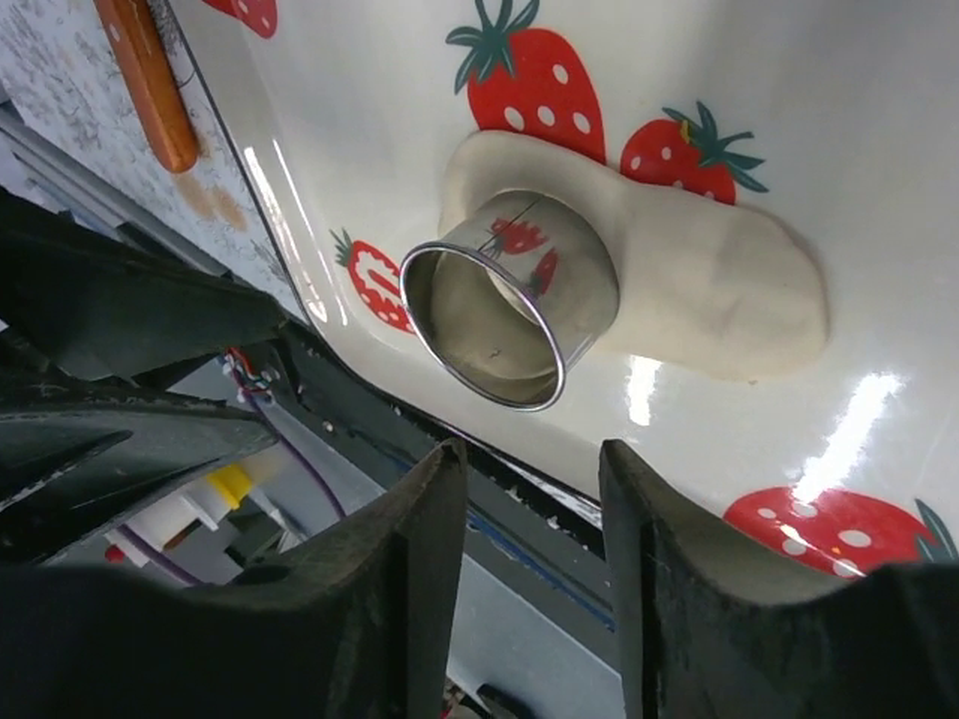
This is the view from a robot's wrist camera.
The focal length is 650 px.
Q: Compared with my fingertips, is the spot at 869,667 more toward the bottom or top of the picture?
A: bottom
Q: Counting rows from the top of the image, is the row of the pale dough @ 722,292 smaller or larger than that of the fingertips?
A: smaller
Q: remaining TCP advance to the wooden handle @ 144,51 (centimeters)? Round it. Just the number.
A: 21
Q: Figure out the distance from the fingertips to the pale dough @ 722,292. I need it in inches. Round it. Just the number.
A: 3
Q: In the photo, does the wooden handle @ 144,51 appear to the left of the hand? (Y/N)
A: Y
